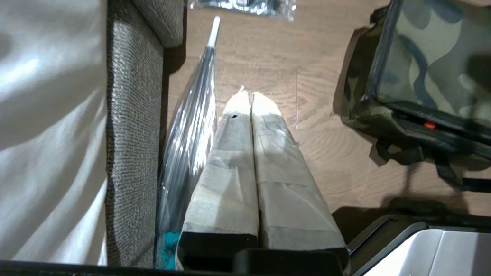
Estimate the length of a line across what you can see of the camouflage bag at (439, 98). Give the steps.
True size: about 25.0 cm
Opposite edges: (424, 159), (464, 2)
Size in the image = sqrt((464 - 424)^2 + (159 - 2)^2) = 162 px
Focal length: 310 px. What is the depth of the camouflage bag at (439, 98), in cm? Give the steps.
Distance from the camera = focal length * true size / size in the image = 310 * 25.0 / 162 = 47.8 cm
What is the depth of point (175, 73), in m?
0.662
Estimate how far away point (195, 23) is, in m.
0.669
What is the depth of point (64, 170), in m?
0.224
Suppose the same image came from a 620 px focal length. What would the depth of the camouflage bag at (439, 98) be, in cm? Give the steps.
Distance from the camera = focal length * true size / size in the image = 620 * 25.0 / 162 = 95.7 cm
